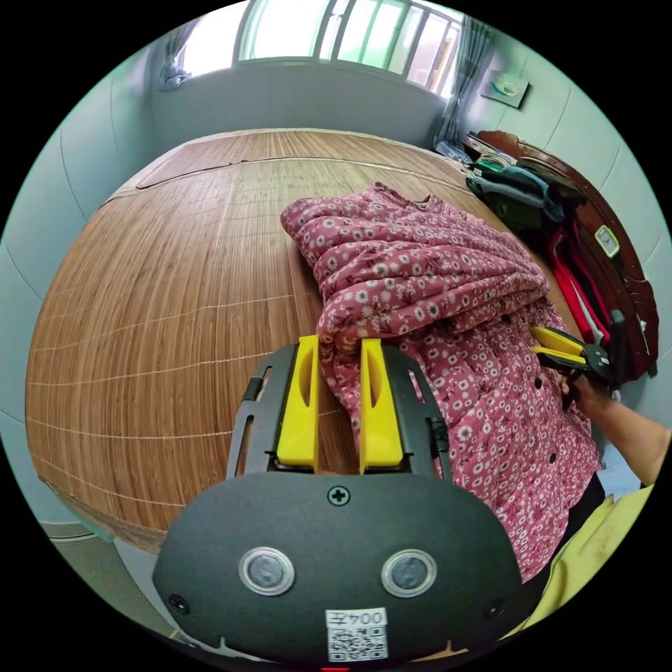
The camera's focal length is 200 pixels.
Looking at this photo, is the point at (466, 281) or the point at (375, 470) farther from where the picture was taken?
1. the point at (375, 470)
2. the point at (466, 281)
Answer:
2
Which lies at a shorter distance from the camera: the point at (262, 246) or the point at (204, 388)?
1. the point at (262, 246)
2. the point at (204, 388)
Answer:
2
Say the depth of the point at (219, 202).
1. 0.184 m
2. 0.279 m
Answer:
2
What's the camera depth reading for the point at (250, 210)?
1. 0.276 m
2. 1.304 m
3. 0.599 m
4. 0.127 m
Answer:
1
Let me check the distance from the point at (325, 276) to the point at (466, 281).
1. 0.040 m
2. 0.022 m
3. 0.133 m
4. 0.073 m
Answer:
3
